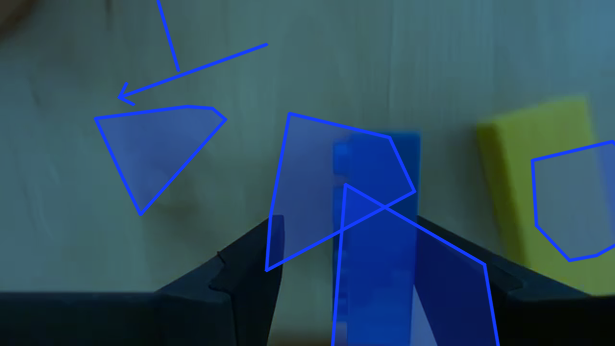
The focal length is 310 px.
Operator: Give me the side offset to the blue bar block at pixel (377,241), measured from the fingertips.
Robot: Right 0.009 m.
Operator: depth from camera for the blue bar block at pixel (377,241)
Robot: Around 0.090 m.
